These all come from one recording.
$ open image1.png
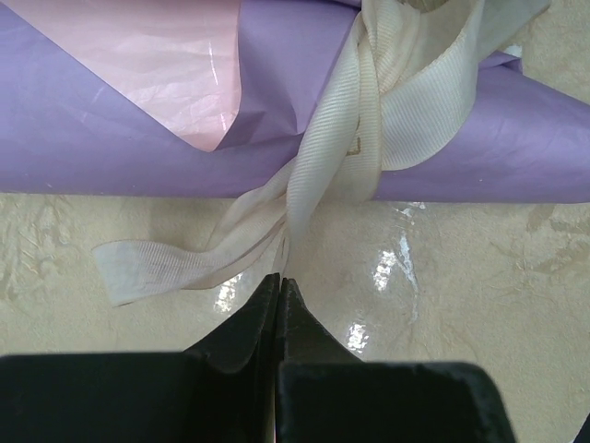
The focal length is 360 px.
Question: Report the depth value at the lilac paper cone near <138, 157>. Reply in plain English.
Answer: Seen from the camera, the lilac paper cone near <138, 157> lies at a depth of 11.2 cm.

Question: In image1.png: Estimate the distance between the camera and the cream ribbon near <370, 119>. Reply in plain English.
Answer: From the lens, the cream ribbon near <370, 119> is about 10.3 cm away.

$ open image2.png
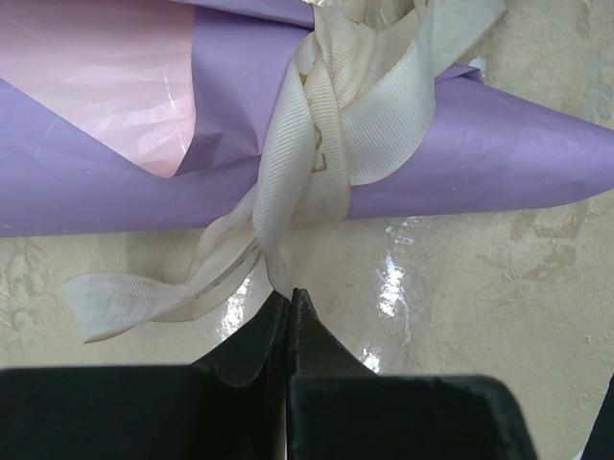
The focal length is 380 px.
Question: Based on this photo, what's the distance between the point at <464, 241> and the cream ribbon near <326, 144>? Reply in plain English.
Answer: The real-world distance between the point at <464, 241> and the cream ribbon near <326, 144> is approximately 9.9 cm.

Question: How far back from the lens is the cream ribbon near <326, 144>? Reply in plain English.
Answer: The camera sees the cream ribbon near <326, 144> at a depth of 10.8 cm.

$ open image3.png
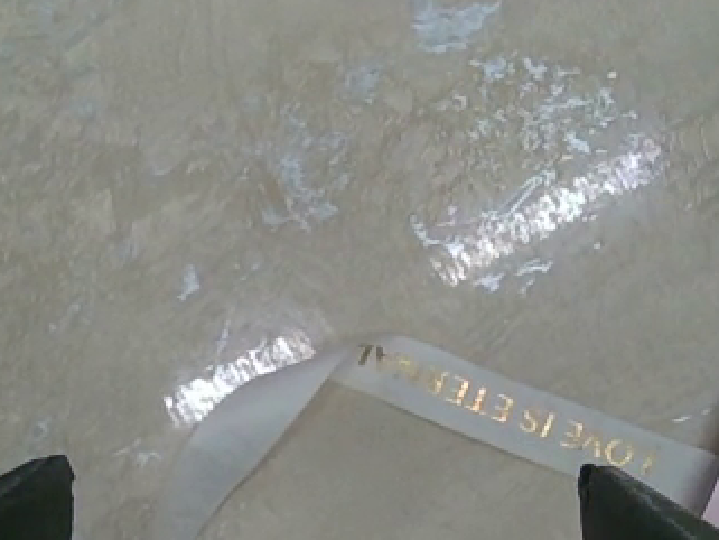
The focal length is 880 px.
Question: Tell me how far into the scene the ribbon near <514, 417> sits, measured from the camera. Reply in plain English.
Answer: The ribbon near <514, 417> lies at roughly 31.0 cm from the camera.

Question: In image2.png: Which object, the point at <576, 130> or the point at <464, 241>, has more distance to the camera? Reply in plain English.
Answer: From the camera's viewpoint, the farther of the point at <576, 130> and the point at <464, 241> is the point at <464, 241>.

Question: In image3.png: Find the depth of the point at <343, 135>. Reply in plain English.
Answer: The camera is separated from the point at <343, 135> by 32.5 cm.

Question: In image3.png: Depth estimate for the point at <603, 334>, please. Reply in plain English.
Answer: Measured from the camera, the point at <603, 334> is 31.2 cm away.

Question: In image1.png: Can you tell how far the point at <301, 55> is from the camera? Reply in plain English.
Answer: The distance between the camera and the point at <301, 55> comes out to 10.0 cm.

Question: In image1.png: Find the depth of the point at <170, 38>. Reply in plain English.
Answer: The depth of the point at <170, 38> is 9.6 cm.

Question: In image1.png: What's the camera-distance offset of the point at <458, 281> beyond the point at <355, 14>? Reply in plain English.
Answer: The range offset of the point at <458, 281> beyond the point at <355, 14> is 7.2 cm.

